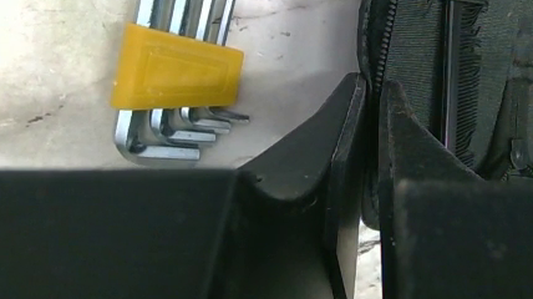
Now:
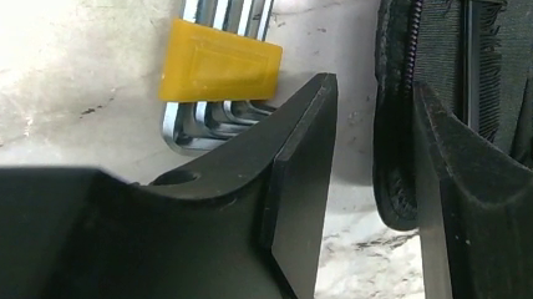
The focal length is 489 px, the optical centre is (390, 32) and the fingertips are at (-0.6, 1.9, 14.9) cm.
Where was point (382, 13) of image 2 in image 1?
[363, 11]
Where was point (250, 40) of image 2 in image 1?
[210, 45]
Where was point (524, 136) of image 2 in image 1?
[502, 137]
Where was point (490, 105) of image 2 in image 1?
[468, 105]
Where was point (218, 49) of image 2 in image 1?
[174, 54]
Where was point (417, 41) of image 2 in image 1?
[392, 42]
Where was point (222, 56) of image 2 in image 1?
[178, 62]
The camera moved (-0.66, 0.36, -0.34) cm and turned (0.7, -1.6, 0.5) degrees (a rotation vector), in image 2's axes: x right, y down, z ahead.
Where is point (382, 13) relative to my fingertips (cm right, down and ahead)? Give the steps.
In image 1: (363, 11)
Lens distortion: small
Corrected for the turn = (363, 11) rotated by (-0.7, 1.6, -0.5) degrees = (377, 17)
Disparity in x = 377 - 382 = -5 px, too small to triangulate
Estimated depth: about 15.7 cm
Right of the camera = (x - centre x) * depth / focal length = (382 - 390) * 15.7 / 489 = -0.3 cm
Down from the camera = (y - centre y) * depth / focal length = (13 - 32) * 15.7 / 489 = -0.6 cm
From the fingertips = (right, down, depth) - fingertips = (-0.3, -0.6, 15.7) - (-0.6, 1.9, 14.9) = (0.3, -2.5, 0.8) cm
Would closing now pinch that exact spot? no
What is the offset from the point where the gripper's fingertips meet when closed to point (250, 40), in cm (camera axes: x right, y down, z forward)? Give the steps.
In image 1: (210, 45)
Lens distortion: small
Corrected for the turn = (210, 45) rotated by (-0.7, 1.6, -0.5) degrees = (225, 52)
Disparity in x = 225 - 250 = -25 px
Pixels from centre = 225 - 390 = -165 px
Depth = (focal length * move right - pixels from centre * move ahead) / disparity = (489 * (-0.66) - (-165) * (-0.34)) / (-25) = (-322.74 - 56.1) / (-25) = -378.84 / (-25) = 15.2 cm
Right of the camera = (x - centre x) * depth / focal length = (250 - 390) * 15.2 / 489 = -4.4 cm
Down from the camera = (y - centre y) * depth / focal length = (40 - 32) * 15.2 / 489 = 0.2 cm
From the fingertips = (right, down, depth) - fingertips = (-4.4, 0.2, 15.2) - (-0.6, 1.9, 14.9) = (-3.8, -1.7, 0.3) cm
Would closing now pinch that exact spot? maybe
